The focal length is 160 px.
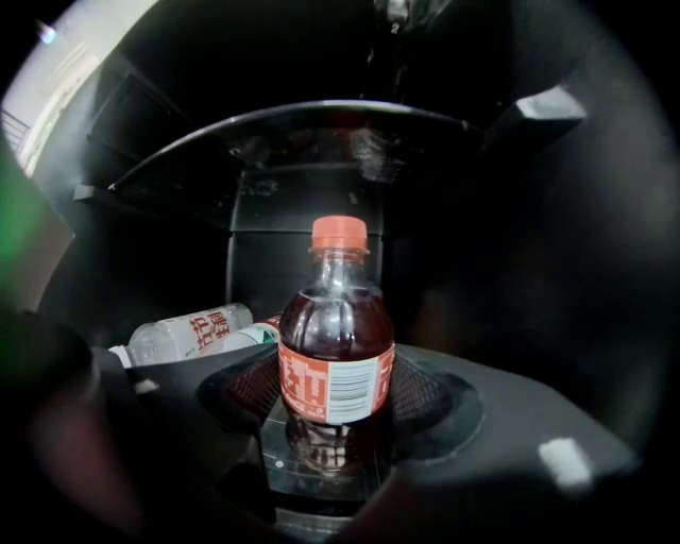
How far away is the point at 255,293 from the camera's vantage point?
11.16 inches

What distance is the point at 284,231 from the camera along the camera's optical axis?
0.282 m

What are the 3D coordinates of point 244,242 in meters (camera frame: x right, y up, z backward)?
(-0.182, 0.046, -0.289)

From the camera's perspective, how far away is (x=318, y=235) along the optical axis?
0.271ft

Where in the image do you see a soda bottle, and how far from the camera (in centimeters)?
(335, 362), 6.0 centimeters

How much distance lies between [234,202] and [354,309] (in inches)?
13.35

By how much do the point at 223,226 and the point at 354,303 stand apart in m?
0.310

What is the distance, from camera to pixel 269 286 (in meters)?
0.283

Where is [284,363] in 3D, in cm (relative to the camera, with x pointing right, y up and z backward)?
(-2.6, -4.8, -6.9)

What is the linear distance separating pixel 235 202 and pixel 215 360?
1.073 feet

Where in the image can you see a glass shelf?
(302, 483)

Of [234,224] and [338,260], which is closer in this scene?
[338,260]

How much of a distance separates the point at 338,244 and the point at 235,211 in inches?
12.23

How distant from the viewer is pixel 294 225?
282 mm

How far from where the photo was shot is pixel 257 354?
0.069 metres

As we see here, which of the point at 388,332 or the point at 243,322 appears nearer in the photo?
the point at 388,332

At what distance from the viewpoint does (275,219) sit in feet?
0.933

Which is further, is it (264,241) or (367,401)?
(264,241)

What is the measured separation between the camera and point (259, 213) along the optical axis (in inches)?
11.26
